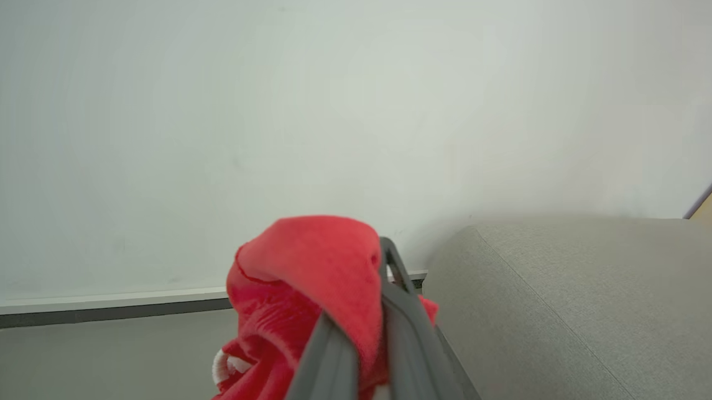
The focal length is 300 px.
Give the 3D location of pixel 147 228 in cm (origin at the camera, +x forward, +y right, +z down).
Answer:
(55.7, -38.3, 5.3)

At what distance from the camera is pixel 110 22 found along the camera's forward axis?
40.2 cm

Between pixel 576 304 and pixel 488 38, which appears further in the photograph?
pixel 488 38

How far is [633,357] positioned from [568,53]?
592 mm

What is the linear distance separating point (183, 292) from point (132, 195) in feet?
0.80

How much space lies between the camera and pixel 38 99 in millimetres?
415

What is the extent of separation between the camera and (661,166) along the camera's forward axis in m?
0.99

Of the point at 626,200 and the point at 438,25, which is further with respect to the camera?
the point at 626,200

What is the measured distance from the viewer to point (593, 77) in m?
0.69

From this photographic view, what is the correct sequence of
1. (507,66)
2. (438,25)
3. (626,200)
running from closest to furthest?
(438,25) < (507,66) < (626,200)

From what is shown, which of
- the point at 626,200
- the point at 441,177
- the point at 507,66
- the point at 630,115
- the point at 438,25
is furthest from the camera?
the point at 626,200

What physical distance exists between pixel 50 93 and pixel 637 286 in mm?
955

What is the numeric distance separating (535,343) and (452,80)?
19.21 inches

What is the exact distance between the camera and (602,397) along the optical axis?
14.27 inches

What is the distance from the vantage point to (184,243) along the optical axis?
1.958 feet

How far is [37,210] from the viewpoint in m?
0.48

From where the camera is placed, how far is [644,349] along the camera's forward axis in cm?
38.6

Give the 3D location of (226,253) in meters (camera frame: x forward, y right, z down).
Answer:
(0.638, -0.272, 0.112)

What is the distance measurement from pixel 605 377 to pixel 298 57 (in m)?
0.64

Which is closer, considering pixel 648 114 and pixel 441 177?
pixel 441 177

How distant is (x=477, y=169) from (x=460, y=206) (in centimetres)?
10.8

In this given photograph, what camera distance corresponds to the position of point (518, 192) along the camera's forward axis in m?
0.83

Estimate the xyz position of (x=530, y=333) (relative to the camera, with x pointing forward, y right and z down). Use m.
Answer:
(0.458, 0.280, 0.214)
